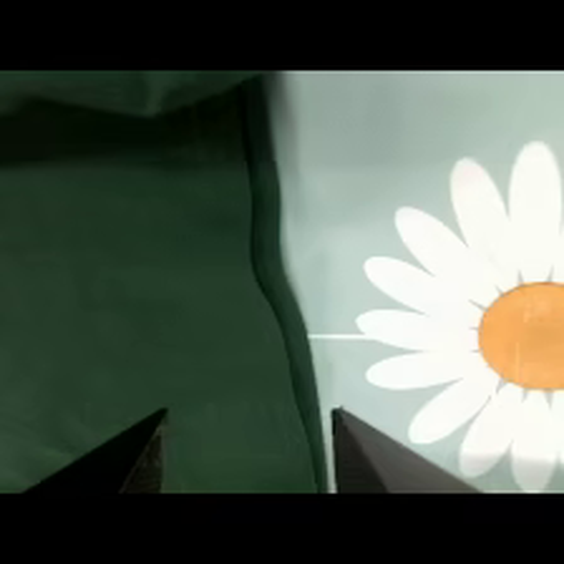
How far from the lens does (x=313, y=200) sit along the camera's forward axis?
0.211m

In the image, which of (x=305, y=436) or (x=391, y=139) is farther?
(x=305, y=436)

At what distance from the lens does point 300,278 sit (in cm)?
22.9

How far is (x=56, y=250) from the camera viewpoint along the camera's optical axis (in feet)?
0.883

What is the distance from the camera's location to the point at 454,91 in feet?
0.569

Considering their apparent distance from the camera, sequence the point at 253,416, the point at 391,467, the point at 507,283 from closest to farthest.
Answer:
the point at 391,467 → the point at 507,283 → the point at 253,416

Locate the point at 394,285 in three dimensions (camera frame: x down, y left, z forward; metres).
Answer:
(-0.010, -0.056, 0.217)

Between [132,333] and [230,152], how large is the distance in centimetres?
10.6

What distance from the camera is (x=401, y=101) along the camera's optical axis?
18.1cm

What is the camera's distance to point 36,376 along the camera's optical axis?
0.321 m

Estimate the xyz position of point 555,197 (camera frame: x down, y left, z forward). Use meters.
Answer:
(-0.036, -0.098, 0.182)

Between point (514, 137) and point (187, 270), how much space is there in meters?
0.133

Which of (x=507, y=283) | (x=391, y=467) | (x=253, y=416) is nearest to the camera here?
(x=391, y=467)

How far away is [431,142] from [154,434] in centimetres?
12.7

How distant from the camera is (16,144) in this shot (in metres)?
0.247

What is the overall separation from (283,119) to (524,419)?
0.485 feet

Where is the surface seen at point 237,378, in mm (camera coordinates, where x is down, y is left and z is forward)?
(31, 3, 269)

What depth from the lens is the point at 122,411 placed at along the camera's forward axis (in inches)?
12.16

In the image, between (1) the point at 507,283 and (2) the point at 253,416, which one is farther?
(2) the point at 253,416

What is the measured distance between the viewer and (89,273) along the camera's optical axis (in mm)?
269

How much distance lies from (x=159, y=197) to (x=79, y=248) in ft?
0.175

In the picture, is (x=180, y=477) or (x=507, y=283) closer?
(x=507, y=283)

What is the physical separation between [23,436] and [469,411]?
0.864 feet
